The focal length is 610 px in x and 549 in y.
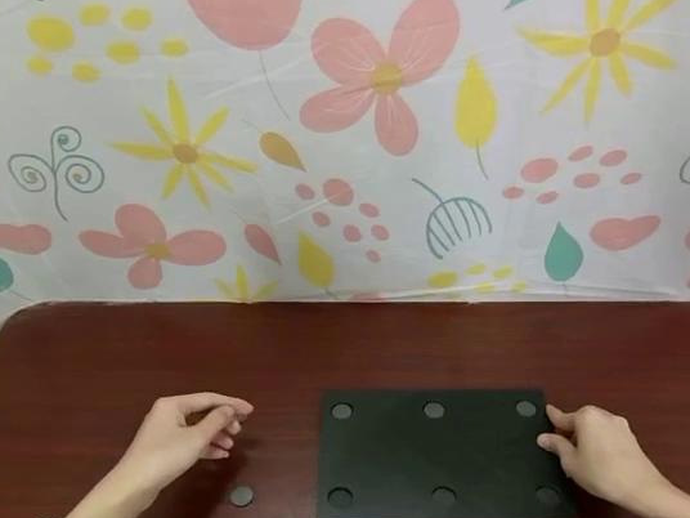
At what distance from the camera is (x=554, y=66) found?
0.523m

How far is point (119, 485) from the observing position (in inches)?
16.70

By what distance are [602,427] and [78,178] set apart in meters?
0.538

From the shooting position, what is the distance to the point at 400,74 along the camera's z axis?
52.8cm

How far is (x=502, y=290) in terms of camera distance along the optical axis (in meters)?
0.697

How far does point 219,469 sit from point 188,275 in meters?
0.261

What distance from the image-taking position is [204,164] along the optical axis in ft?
1.902

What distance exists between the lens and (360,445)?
1.817 ft

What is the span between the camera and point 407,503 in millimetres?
503

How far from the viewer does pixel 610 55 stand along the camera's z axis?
516 millimetres

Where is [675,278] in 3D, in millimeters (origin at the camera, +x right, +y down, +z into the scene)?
(374, 25, 684)

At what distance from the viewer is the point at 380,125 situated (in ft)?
1.830

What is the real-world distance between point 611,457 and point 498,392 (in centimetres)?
15.5

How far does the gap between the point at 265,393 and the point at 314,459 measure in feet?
0.332

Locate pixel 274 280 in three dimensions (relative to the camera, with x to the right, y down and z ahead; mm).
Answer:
(-81, 29, 707)

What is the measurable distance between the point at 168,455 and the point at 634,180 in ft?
1.663

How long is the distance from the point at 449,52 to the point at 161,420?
0.403 metres

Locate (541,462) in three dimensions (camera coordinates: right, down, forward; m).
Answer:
(0.176, 0.202, 0.527)
